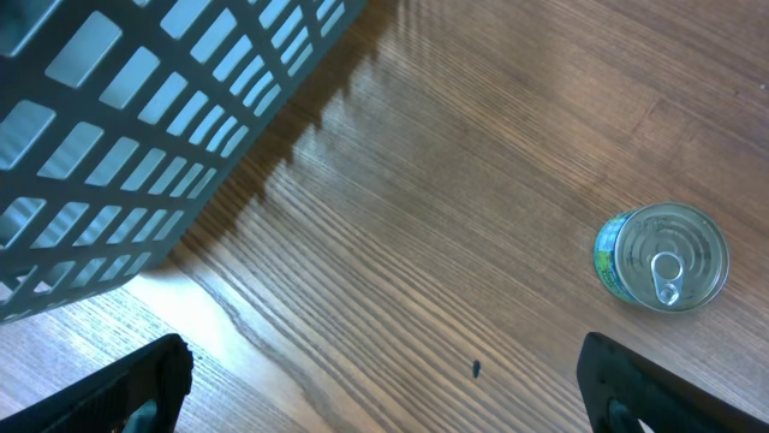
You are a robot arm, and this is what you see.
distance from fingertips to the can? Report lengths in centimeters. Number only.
25.5
